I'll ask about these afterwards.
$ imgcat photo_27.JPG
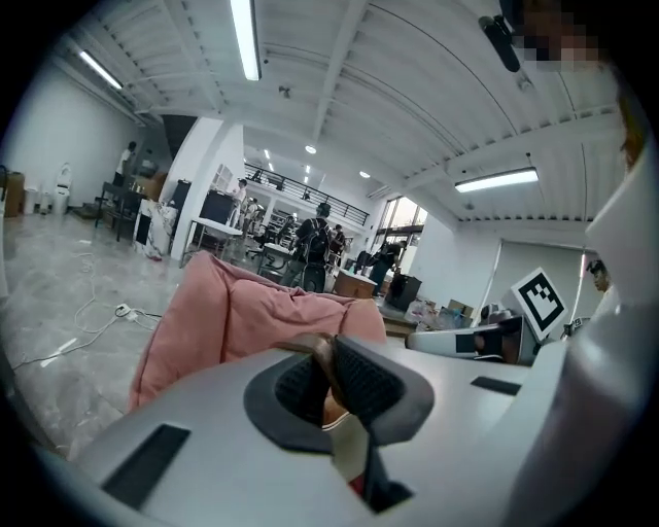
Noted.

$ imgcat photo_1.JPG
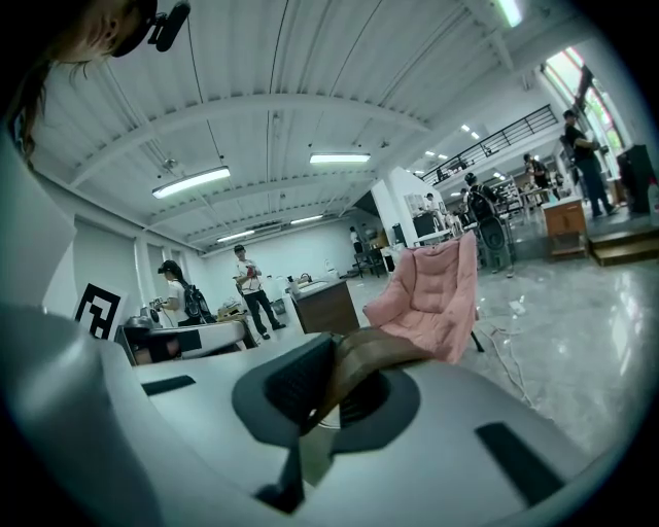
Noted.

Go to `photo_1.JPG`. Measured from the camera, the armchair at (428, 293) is 1.00 meters away.
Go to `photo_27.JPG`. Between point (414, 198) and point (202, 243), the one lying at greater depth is point (414, 198).
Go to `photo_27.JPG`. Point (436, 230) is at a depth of 3.74 meters.
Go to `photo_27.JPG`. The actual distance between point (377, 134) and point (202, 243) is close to 3.20 meters.
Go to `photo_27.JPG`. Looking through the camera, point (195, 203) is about 1.89 meters away.
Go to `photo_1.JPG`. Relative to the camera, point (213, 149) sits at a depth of 1.53 meters.
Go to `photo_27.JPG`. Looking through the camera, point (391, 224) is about 4.80 meters away.
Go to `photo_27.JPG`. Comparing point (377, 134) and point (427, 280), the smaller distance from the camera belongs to point (377, 134).
